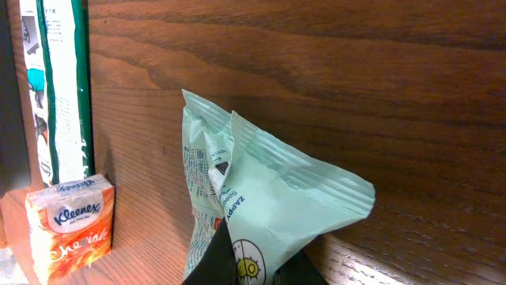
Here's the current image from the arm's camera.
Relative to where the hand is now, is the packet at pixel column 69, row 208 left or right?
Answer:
left
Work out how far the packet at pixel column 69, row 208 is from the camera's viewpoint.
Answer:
18.0 centimetres
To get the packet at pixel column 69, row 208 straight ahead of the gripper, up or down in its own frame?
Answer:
down
